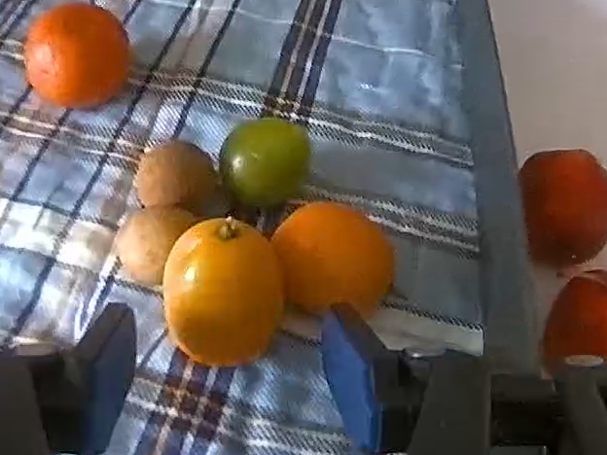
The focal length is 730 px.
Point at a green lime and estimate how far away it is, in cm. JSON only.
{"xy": [264, 161], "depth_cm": 21.0}
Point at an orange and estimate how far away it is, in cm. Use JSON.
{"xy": [335, 257], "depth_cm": 18.0}
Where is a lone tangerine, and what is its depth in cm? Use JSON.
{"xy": [77, 54], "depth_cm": 23.7}
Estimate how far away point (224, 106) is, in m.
0.253
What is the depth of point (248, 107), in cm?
25.3
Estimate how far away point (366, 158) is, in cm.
23.6
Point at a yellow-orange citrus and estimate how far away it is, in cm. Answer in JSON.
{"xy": [223, 291], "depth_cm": 16.7}
